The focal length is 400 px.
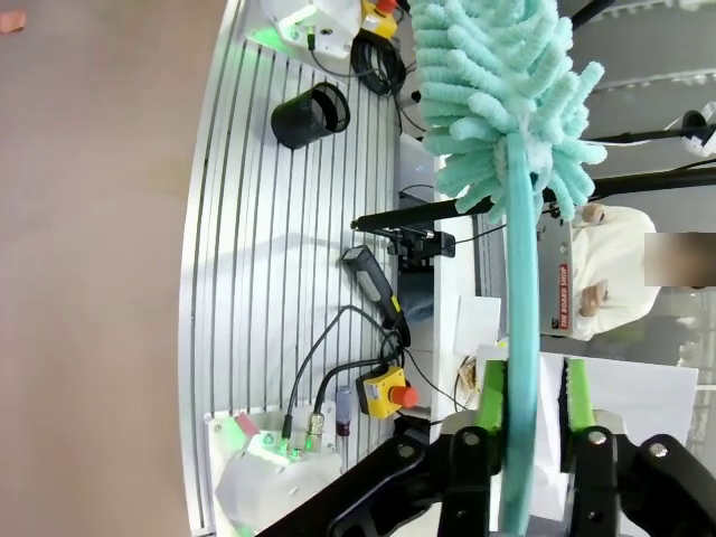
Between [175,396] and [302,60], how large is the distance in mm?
500

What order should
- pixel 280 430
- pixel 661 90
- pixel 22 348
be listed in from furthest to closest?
pixel 661 90 > pixel 280 430 > pixel 22 348

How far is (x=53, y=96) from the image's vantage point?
26.2 cm

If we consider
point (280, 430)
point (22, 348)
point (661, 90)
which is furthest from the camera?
point (661, 90)

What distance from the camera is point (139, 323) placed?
1.107 ft

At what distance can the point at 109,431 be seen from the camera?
304 millimetres

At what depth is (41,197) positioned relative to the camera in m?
0.264

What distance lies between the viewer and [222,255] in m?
0.450

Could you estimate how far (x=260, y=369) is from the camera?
0.476 metres

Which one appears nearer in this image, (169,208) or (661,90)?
(169,208)

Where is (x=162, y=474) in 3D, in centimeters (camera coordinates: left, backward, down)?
(20.4, -34.1, 18.7)

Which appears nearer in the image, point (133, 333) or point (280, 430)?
point (133, 333)

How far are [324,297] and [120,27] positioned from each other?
43.9 cm

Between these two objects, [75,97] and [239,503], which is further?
[239,503]

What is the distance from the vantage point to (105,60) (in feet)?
0.987

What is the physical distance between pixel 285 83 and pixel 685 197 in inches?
77.91

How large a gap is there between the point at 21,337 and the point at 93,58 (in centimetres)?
27.3

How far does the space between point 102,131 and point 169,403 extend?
0.893 feet

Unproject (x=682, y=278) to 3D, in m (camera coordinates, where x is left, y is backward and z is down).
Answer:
(-0.880, -0.882, -0.030)

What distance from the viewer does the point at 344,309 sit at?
58.5cm

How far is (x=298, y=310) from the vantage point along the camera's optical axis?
1.740 feet

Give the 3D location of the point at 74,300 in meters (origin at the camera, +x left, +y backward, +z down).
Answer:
(0.255, -0.289, 0.010)

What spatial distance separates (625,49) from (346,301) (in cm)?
241.8
